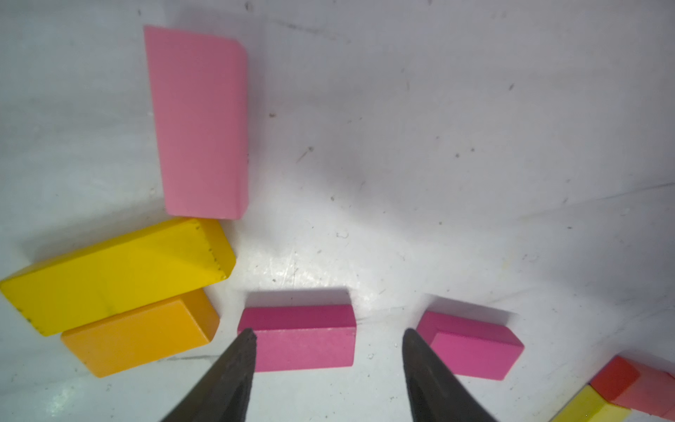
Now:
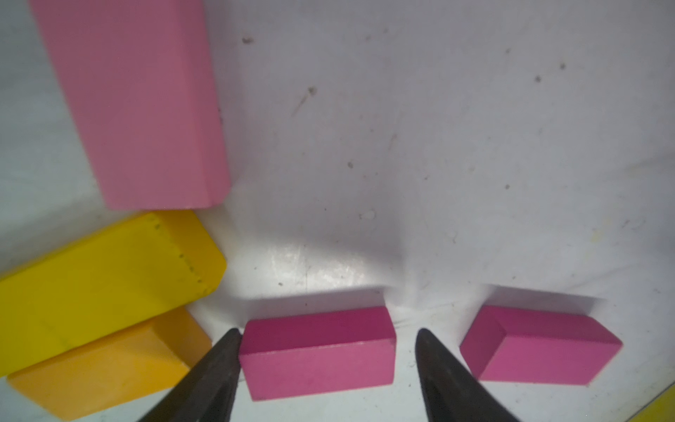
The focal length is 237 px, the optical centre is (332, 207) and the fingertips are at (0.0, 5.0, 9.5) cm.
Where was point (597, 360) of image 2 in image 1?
[507, 359]
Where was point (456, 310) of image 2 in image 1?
[405, 313]
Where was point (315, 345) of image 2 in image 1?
[296, 328]
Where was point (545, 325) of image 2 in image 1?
[470, 329]
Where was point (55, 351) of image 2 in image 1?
[101, 315]
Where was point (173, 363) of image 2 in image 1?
[193, 330]
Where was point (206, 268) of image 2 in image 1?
[224, 260]
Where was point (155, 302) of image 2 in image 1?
[184, 283]
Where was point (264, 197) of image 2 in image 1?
[270, 215]
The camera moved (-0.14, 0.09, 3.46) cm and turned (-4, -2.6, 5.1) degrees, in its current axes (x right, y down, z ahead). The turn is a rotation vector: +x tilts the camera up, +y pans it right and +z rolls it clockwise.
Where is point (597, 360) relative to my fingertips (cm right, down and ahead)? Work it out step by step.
Match in image 1: (507, 359)
Lens distortion: small
Without the rotation = (507, 359) rotated by (4, 2.6, -5.1) degrees = (529, 325)
Disparity in x = 529 − 597 = -68 px
Pixels from centre = 529 − 332 = 197 px
Depth = (focal length × move right − pixels from centre × move ahead) ÷ disparity = (237 × (-0.14) − 197 × 3.46) ÷ (-68) = (-33.18 − 681.62) ÷ (-68) = -714.8 ÷ (-68) = 10.5 cm
Right of the camera ≈ 11.8 cm
Down from the camera ≈ 6.4 cm
From the fingertips = (right, down, depth) − fingertips = (11.8, 6.4, 10.5) − (0.0, 5.0, 9.5) = (11.8, 1.4, 1.0) cm
If I closed now, would that point be between the fingertips? no
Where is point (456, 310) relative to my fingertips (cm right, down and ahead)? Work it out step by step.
Match in image 1: (405, 313)
Lens distortion: small
Without the rotation = (405, 313) rotated by (4, 2.6, -5.1) degrees = (423, 288)
Disparity in x = 423 − 456 = -33 px
Pixels from centre = 423 − 332 = 91 px
Depth = (focal length × move right − pixels from centre × move ahead) ÷ disparity = (237 × (-0.14) − 91 × 3.46) ÷ (-33) = (-33.18 − 314.86) ÷ (-33) = -348.04 ÷ (-33) = 10.5 cm
Right of the camera ≈ 5.5 cm
Down from the camera ≈ 4.3 cm
From the fingertips = (right, down, depth) − fingertips = (5.5, 4.3, 10.5) − (0.0, 5.0, 9.5) = (5.5, -0.7, 1.0) cm
If I closed now, would that point be between the fingertips? no
